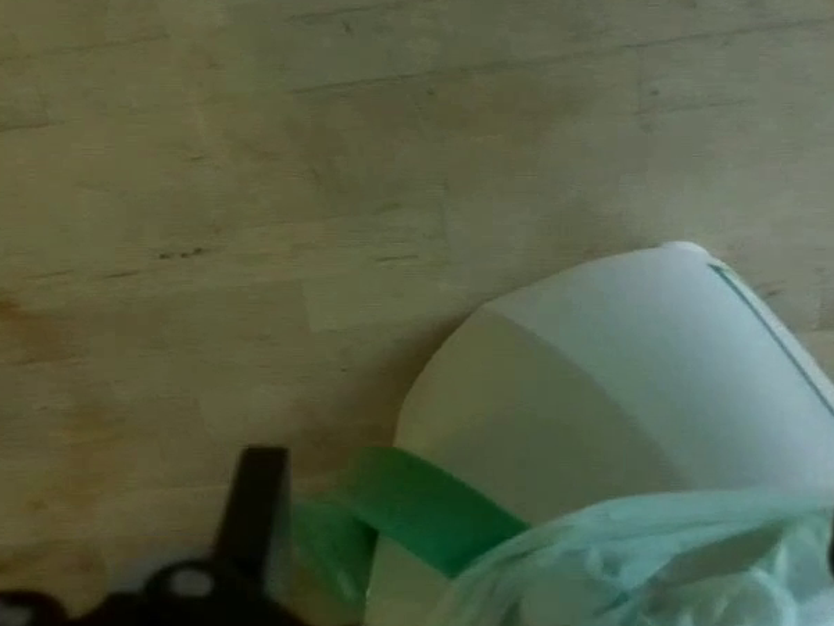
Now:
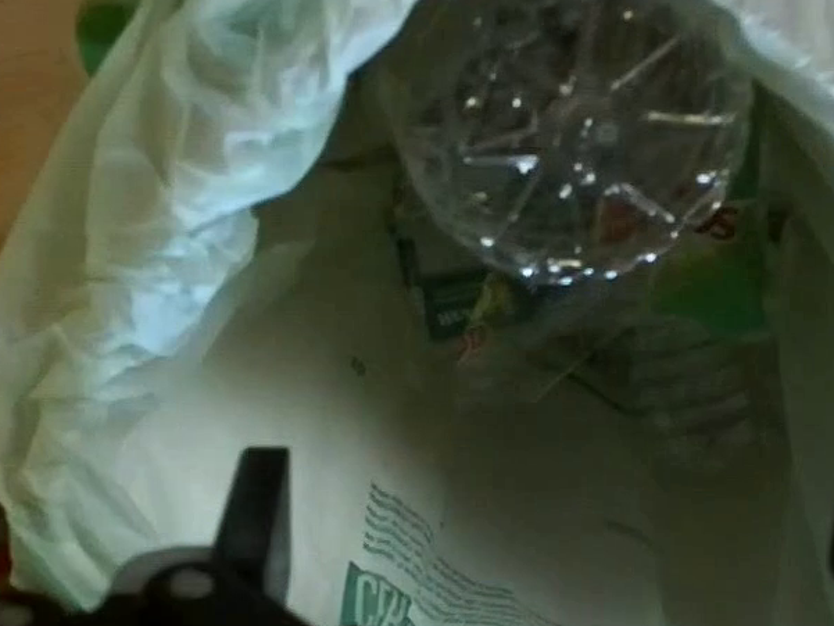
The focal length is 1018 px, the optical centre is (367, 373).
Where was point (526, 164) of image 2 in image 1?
out of view
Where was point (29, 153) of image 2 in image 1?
[140, 479]
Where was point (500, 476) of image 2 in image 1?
out of view
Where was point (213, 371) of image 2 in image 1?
out of view
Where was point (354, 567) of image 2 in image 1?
out of view
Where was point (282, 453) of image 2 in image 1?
on the gripper
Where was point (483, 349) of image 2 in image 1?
out of view
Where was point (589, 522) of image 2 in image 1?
out of view
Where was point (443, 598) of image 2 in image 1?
out of view
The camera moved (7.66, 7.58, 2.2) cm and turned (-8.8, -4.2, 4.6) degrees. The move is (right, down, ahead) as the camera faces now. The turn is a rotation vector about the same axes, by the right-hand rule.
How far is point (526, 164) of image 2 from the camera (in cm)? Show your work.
In image 1: out of view, so can't triangulate
Estimated depth ≈ 18.2 cm
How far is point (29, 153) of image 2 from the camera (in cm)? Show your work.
In image 1: (140, 479)
Lens distortion: small
Without the rotation = (140, 479) rotated by (8.8, 4.2, -4.6) degrees = (221, 337)
Shift in x = 221 − 29 = 192 px
Pixels from centre = 221 − 367 = -146 px
Depth = (focal length × move right − pixels from centre × move ahead) ÷ shift = (1018 × 7.66 − (-146) × 2.2) ÷ 192 = (7797.88 − (-321.2)) ÷ 192 = 8119.08 ÷ 192 = 42.3 cm
